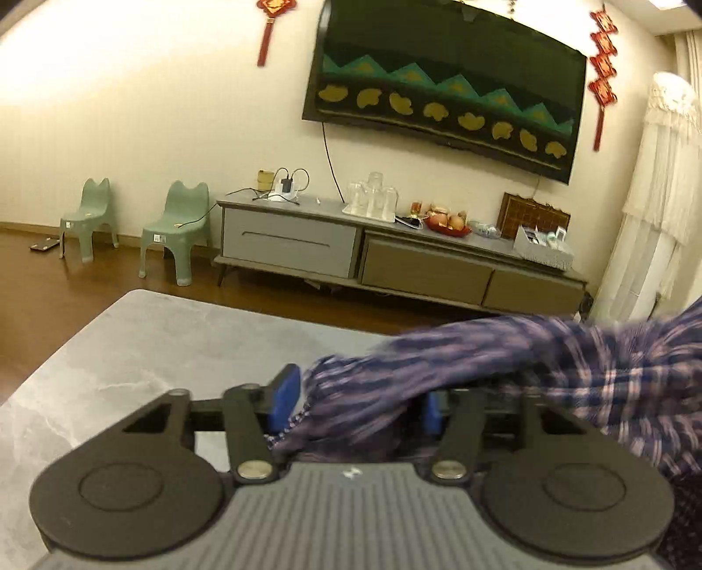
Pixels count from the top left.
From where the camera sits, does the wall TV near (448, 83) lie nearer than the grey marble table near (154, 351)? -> nope
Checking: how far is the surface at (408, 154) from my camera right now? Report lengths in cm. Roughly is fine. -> 147 cm
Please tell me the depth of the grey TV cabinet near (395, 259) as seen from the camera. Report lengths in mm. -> 1337 mm
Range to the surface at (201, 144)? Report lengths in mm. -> 1490 mm
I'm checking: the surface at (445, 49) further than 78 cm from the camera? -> yep
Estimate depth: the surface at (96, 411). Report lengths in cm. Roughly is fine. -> 27 cm
